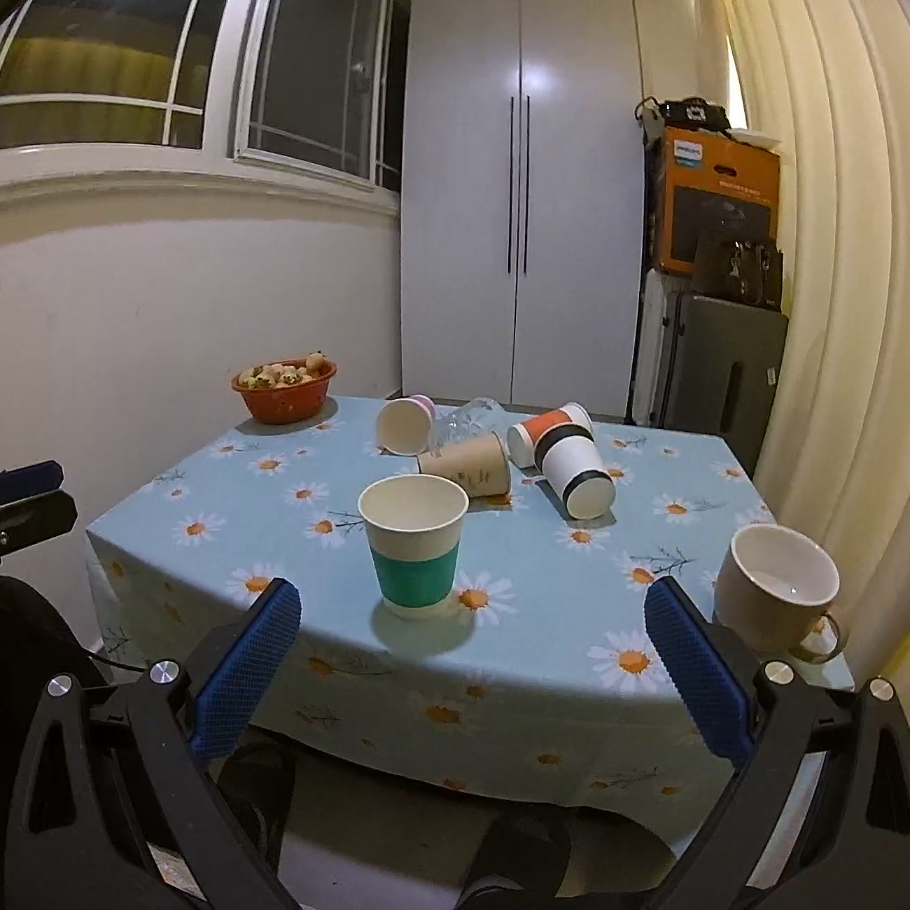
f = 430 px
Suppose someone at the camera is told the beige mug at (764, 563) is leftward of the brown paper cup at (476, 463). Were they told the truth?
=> no
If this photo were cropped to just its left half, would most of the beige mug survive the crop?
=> no
